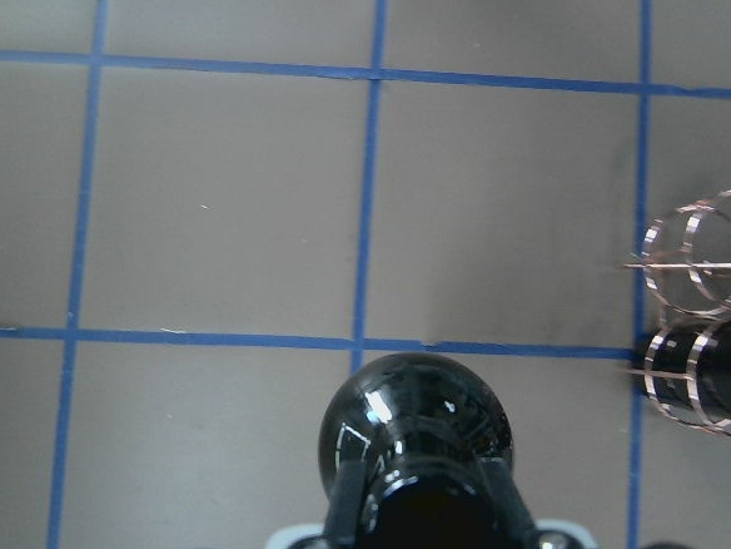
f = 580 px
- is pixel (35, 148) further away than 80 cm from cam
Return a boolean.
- false
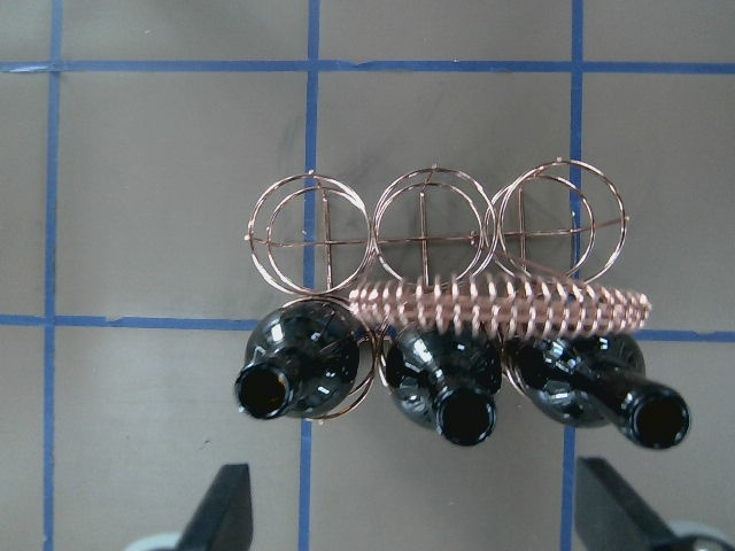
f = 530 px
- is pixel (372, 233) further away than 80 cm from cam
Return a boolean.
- false
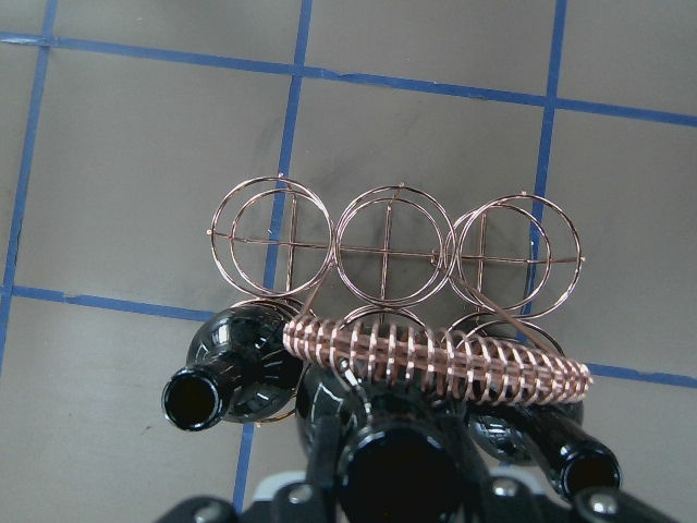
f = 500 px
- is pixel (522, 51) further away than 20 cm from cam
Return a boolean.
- true
